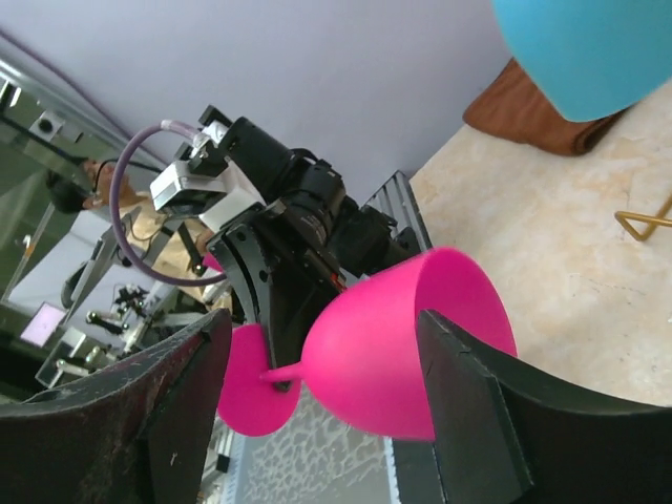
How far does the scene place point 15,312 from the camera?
3307mm

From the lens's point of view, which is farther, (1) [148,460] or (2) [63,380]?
(2) [63,380]

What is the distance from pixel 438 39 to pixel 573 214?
429 mm

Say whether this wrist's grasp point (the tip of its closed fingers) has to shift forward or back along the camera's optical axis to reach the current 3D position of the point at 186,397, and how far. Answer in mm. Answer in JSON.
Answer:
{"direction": "back", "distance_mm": 55}

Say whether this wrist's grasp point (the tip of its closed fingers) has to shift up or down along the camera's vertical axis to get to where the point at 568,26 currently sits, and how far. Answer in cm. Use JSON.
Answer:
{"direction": "up", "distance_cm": 12.5}

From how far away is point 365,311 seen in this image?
18.8 centimetres

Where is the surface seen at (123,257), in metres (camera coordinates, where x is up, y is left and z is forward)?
(-0.005, 0.466, 0.897)

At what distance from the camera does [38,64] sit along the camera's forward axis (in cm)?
71.9

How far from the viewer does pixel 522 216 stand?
0.486 metres

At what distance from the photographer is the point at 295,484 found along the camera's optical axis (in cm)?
55.0

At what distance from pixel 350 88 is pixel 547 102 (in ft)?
1.121

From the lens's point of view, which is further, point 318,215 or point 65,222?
point 65,222

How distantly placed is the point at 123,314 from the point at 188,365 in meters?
3.214

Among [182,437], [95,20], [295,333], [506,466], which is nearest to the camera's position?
[506,466]

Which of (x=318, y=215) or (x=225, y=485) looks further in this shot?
(x=225, y=485)

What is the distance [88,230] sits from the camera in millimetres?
3889

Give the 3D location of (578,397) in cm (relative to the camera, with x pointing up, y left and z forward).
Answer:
(-2.3, -3.9, 6.5)

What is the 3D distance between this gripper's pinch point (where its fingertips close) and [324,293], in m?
0.177

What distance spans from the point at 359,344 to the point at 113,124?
0.797 meters

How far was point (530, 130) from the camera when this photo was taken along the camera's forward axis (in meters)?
0.530

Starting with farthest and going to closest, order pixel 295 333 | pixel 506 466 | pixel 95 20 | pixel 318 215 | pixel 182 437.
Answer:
pixel 95 20, pixel 318 215, pixel 295 333, pixel 182 437, pixel 506 466

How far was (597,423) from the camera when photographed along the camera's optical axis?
4.7cm

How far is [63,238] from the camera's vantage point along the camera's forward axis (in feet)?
12.455

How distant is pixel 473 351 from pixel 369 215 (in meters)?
0.438

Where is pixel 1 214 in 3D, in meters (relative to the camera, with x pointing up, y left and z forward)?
(0.349, 2.862, 3.481)

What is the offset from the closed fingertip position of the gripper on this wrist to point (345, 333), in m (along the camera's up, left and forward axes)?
(-0.016, -0.008, 0.041)

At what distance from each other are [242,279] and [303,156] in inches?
6.76
